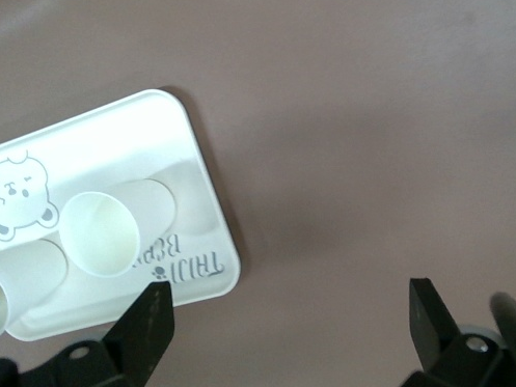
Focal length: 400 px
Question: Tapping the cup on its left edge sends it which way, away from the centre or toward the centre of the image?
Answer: toward the centre

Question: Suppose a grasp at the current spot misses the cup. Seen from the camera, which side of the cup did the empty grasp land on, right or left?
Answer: right

